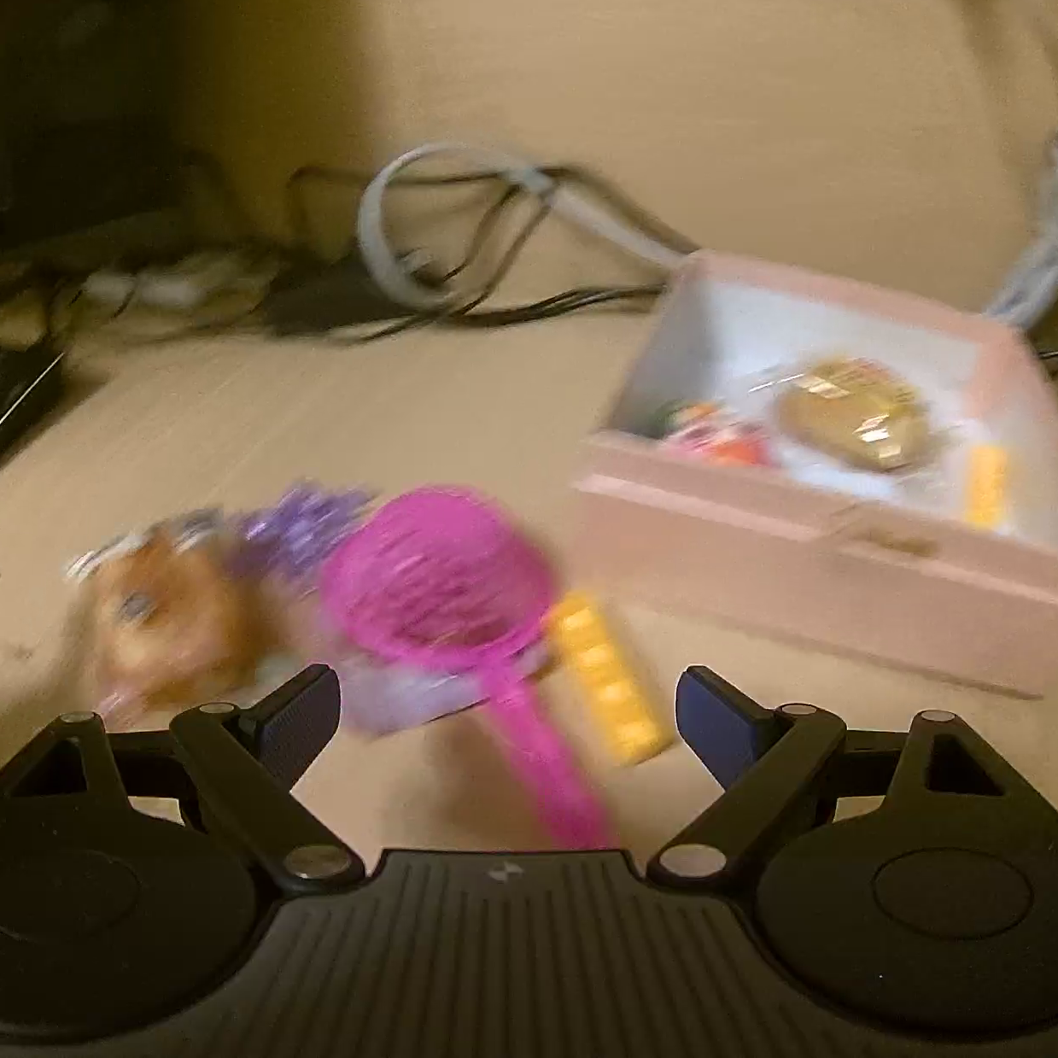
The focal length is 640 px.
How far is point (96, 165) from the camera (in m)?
0.297
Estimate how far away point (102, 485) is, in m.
0.299
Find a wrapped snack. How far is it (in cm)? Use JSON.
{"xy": [850, 413], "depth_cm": 26.8}
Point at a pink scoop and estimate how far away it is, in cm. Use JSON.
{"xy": [436, 585], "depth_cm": 21.4}
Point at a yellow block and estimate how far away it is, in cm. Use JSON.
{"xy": [607, 686], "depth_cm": 20.5}
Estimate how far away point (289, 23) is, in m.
0.328
